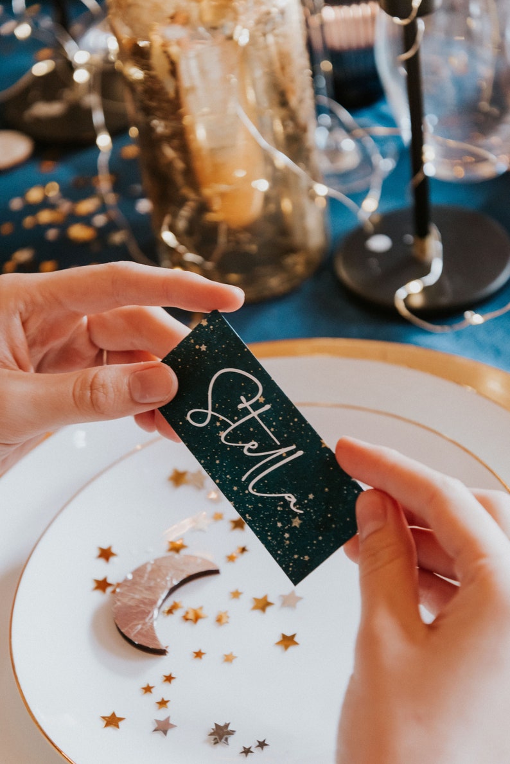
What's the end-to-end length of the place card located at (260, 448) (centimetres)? 8.8 centimetres
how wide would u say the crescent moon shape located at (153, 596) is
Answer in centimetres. 3.8 centimetres
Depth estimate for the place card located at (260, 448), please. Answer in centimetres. 39.5 centimetres
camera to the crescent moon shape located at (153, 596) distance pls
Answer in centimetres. 43.0 centimetres
